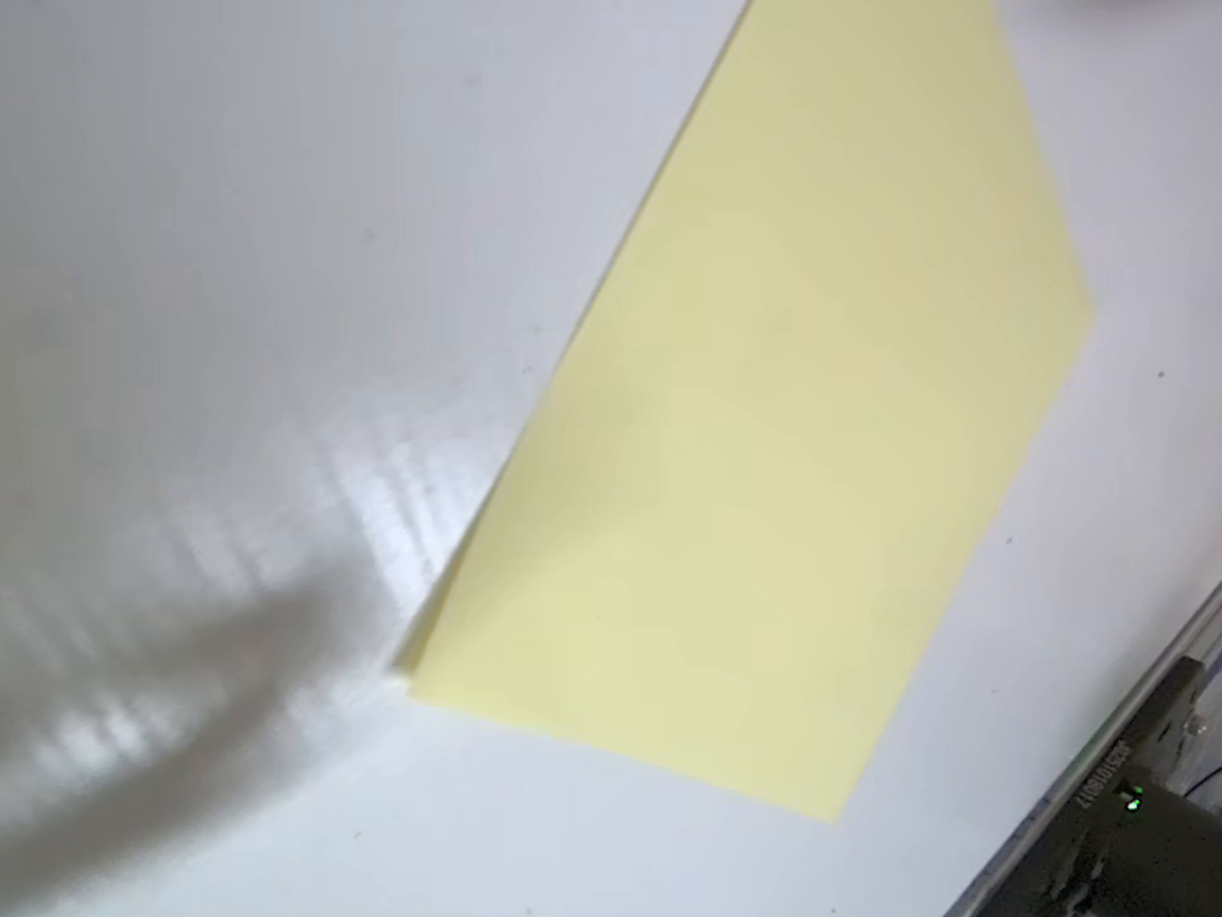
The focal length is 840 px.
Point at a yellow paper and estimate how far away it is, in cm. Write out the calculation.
Position in the image: (751, 487)
Endpoints: (617, 750), (994, 11)
Size in pixels = √((994 - 617)² + (750 - 11)²) = 830 px
Actual size ≈ 14.1 cm
Depth = focal length · actual size / size in pixels = 840 · 14.1 / 830 = 14.3 cm
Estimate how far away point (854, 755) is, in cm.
21.2
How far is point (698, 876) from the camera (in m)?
0.183
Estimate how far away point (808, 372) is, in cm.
14.9
